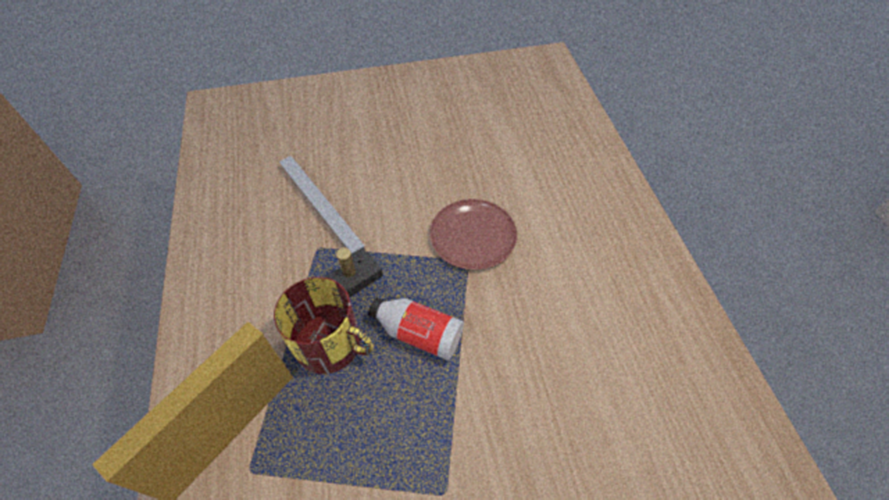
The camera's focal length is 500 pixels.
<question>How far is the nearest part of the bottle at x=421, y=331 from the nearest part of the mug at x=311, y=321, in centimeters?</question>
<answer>1.9</answer>
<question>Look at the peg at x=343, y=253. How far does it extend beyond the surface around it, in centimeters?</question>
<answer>5.1</answer>
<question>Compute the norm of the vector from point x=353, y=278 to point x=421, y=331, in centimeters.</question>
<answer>15.1</answer>
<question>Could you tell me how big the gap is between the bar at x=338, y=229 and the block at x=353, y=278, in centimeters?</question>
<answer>0.9</answer>
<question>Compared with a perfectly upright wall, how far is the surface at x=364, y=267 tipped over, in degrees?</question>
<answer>89</answer>
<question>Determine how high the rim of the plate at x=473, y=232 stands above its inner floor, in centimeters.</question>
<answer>1.2</answer>
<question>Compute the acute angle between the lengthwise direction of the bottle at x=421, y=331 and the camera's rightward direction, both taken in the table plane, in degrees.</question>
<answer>24</answer>
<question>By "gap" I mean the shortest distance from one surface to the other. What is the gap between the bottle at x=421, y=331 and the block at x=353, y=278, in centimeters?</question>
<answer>4.4</answer>
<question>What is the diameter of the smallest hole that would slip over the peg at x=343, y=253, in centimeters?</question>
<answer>2.0</answer>
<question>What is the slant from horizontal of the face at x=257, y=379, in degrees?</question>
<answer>90</answer>
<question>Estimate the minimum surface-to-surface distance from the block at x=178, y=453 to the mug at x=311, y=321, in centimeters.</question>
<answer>1.8</answer>
